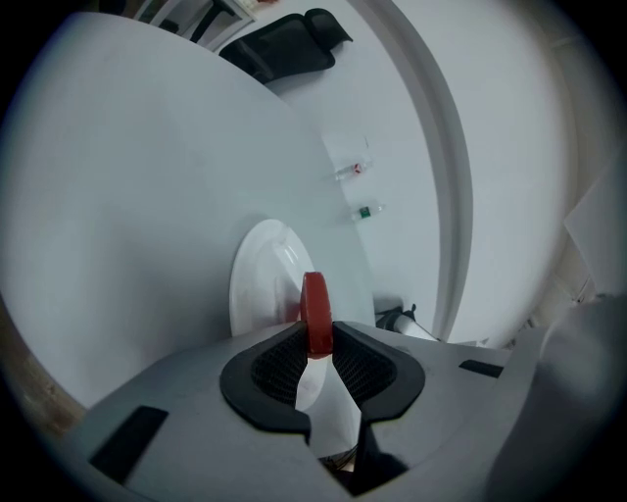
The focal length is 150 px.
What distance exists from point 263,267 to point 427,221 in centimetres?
106.4

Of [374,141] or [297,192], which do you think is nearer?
[297,192]

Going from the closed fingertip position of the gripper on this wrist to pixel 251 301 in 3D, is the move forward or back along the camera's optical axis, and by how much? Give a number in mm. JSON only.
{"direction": "back", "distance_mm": 19}

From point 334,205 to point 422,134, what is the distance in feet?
2.405

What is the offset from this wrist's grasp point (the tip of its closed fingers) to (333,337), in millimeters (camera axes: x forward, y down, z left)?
(-16, 8, -4)

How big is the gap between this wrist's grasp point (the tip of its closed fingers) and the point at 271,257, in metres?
0.067

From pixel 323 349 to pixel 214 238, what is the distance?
4.07 inches

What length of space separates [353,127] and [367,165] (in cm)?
22.7

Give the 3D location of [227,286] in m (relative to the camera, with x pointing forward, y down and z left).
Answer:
(0.085, 0.023, 0.056)

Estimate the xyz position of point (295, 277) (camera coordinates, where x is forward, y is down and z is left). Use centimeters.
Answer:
(14.5, 2.8, 2.1)

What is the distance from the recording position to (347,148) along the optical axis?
729 millimetres

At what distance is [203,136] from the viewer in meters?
0.083

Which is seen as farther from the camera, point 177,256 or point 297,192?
point 297,192

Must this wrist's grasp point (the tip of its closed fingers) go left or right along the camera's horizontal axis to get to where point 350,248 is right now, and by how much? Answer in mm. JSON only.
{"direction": "right", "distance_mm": 112}

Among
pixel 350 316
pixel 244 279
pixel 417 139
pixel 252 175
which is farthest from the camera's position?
pixel 417 139

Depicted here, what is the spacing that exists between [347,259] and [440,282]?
1154mm

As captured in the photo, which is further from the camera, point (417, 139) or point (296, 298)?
point (417, 139)

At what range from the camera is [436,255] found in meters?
0.918

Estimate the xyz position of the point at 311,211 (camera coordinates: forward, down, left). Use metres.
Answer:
(0.259, -0.070, 0.009)

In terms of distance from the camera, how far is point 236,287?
80 millimetres

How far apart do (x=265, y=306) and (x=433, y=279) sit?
4.514 ft

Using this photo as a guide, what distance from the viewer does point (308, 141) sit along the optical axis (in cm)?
40.7

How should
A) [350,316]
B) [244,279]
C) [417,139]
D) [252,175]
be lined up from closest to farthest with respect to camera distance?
[244,279], [252,175], [350,316], [417,139]

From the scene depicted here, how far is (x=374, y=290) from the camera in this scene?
1.188 meters

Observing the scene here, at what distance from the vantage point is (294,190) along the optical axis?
216 mm

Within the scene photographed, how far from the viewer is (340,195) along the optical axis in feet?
2.220

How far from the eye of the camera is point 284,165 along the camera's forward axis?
206mm
